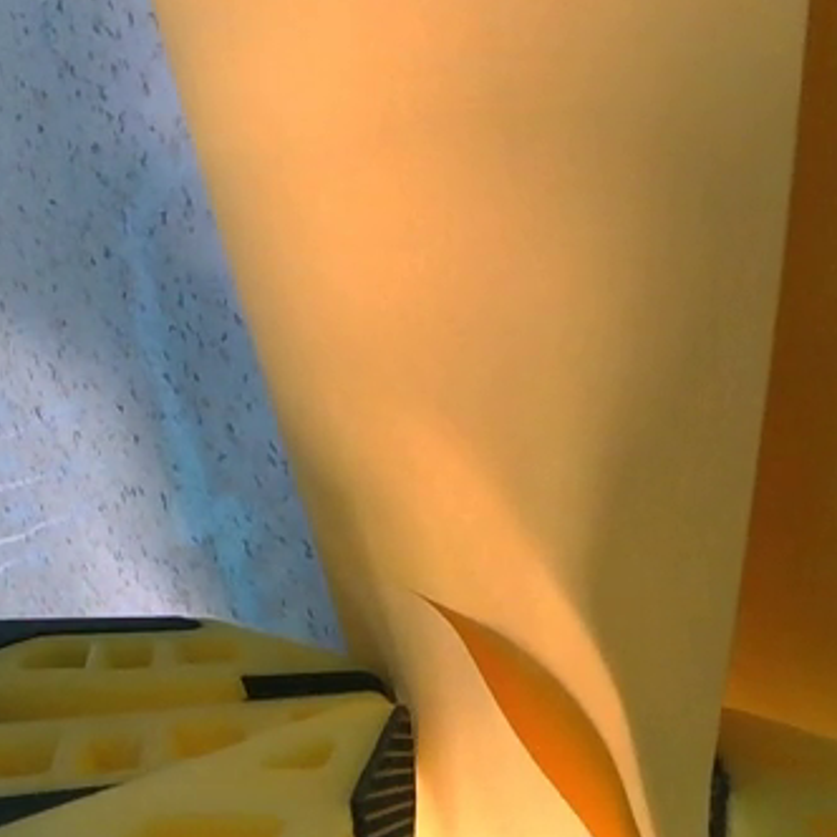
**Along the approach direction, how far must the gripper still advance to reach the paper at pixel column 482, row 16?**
3.3 centimetres ahead.

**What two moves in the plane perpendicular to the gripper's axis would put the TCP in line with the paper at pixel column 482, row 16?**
Move 0.5 centimetres to the left and 6.2 centimetres up.

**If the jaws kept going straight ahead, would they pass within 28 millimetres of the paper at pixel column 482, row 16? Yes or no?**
no

